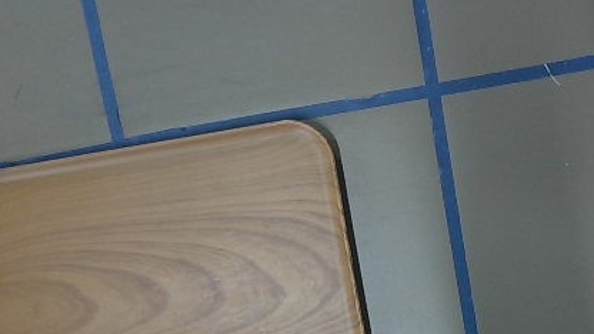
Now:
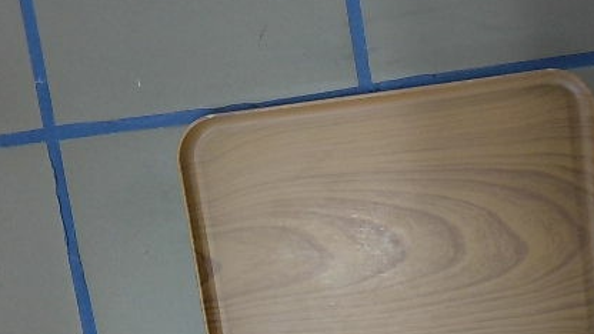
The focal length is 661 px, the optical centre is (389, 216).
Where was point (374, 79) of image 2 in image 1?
[126, 134]
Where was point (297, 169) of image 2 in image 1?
[57, 223]
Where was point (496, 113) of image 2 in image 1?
[243, 163]
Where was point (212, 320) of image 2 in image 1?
out of view
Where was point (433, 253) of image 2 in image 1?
[194, 300]
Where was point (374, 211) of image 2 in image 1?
[135, 262]
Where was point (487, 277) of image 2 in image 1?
[248, 322]
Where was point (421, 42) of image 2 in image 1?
[168, 97]
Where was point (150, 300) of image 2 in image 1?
out of view
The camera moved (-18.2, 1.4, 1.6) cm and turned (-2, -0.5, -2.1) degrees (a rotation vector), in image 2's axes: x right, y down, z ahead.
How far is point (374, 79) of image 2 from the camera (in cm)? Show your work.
In image 1: (126, 134)
Lens distortion: small
Without the rotation = (126, 134) rotated by (2, 0.5, 2.1) degrees = (135, 101)
Shift in x = 135 - 374 = -239 px
Pixels from centre = 135 - 389 = -254 px
Depth = (focal length * move right - pixels from centre * move ahead) / shift = (661 * (-18.2) - (-254) * 1.6) / (-239) = (-12030.2 - (-406.4)) / (-239) = -11623.8 / (-239) = 48.6 cm
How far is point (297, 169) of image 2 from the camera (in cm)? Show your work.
In image 1: (57, 223)
Lens distortion: small
Without the rotation = (57, 223) rotated by (2, 0.5, 2.1) degrees = (64, 188)
Shift in x = 64 - 297 = -233 px
Pixels from centre = 64 - 389 = -325 px
Depth = (focal length * move right - pixels from centre * move ahead) / shift = (661 * (-18.2) - (-325) * 1.6) / (-233) = (-12030.2 - (-520)) / (-233) = -11510.2 / (-233) = 49.4 cm
